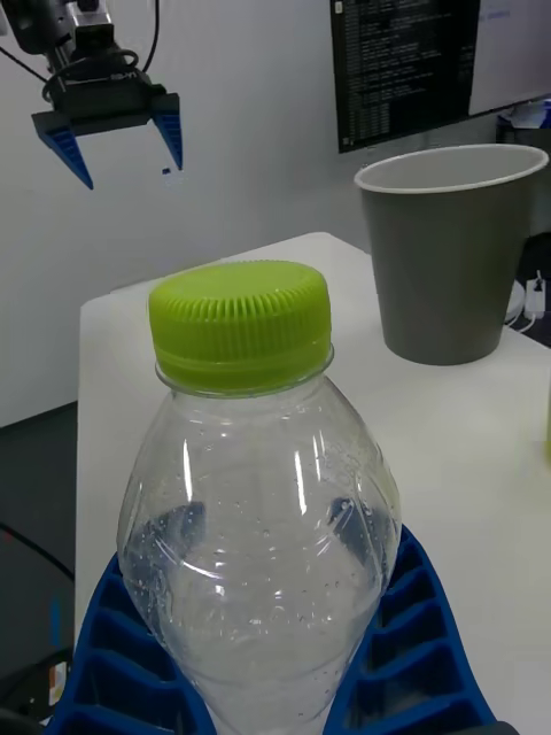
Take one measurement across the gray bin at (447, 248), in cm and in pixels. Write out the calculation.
Real size ~ 27.8 cm
Edges: (448, 149), (486, 354)
Apparent size = sqrt((486 - 448)**2 + (354 - 149)**2) = 208 px
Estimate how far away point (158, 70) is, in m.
1.534
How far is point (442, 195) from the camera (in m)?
0.446
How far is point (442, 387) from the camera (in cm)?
55.2
